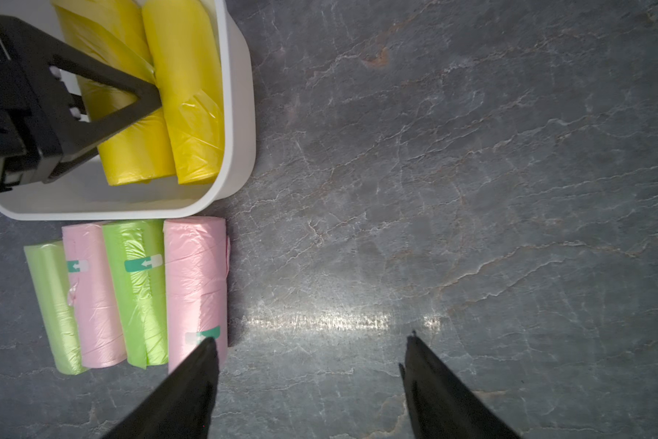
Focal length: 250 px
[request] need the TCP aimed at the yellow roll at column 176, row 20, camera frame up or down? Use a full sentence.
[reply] Pointing the TCP at the yellow roll at column 176, row 20 means moving it in the image up.
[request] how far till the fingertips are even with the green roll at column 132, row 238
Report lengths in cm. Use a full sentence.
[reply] Along the tool axis, the green roll at column 132, row 238 sits beyond the tool tip by 11.7 cm.
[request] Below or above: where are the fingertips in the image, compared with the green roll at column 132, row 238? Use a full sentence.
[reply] In the image, the fingertips are below the green roll at column 132, row 238.
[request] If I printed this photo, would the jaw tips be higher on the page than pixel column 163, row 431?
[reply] Yes.
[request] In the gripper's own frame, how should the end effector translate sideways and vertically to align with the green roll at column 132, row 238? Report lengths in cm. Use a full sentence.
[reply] To center the green roll at column 132, row 238 on the tool axis, the gripper moves 15.2 cm left and 2.4 cm down.
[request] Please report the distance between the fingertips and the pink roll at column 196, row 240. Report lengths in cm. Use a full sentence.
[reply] The Euclidean distance from the gripper fingertips to the pink roll at column 196, row 240 is 14.5 cm.
